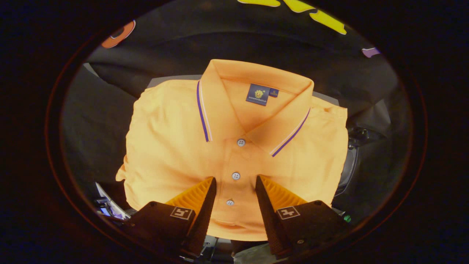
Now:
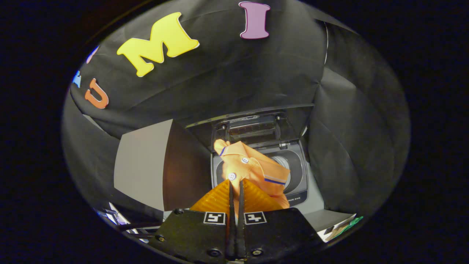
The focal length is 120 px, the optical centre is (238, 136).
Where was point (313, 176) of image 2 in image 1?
hidden
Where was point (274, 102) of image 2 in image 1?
hidden
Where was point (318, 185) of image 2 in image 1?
hidden
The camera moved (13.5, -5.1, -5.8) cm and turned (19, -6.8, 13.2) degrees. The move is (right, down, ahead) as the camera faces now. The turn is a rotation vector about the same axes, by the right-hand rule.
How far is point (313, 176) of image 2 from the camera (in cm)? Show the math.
Same point in image 1: hidden, so can't triangulate
Estimated depth ≈ 90.1 cm
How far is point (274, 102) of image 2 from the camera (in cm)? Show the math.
Same point in image 1: hidden, so can't triangulate
Estimated depth ≈ 78.3 cm
